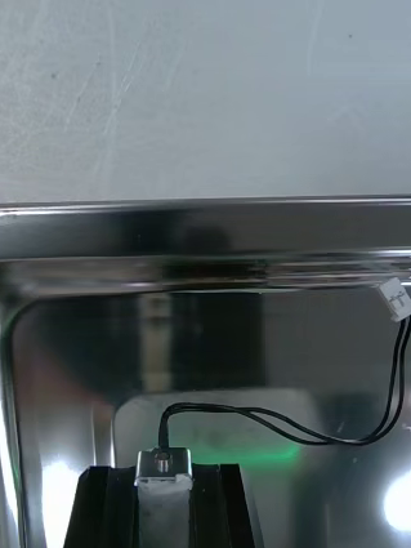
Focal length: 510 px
Prompt: What's the depth to the white connector located at <394, 298>? No need to be exact.
Response: The white connector located at <394, 298> lies at roughly 149 mm from the camera.

Prompt: Length of the straight line joining pixel <344, 312> and the white connector located at <394, 298>? No need to be exact.
Response: In the real scene, pixel <344, 312> and the white connector located at <394, 298> are separated by 15 mm, point to point.

Prompt: From pixel <231, 76>, how far is pixel <32, 45>? No need to be exact.
Response: In the real scene, pixel <231, 76> and pixel <32, 45> are separated by 52 mm, point to point.

Prompt: What's the spatial distance between pixel <187, 488> and pixel <175, 136>? No need to be exact.
Response: As the crow flies, pixel <187, 488> to pixel <175, 136> is 85 mm.

Prompt: Which of these two is further from the camera: pixel <187, 488>, pixel <231, 76>?
Response: Depth comparison of pixel <187, 488> and pixel <231, 76>: the farther is pixel <231, 76>.

Prompt: Distance of pixel <57, 396> from the lens? No need to be exact.
Response: From the viewpoint of this photo, pixel <57, 396> is 145 mm away.

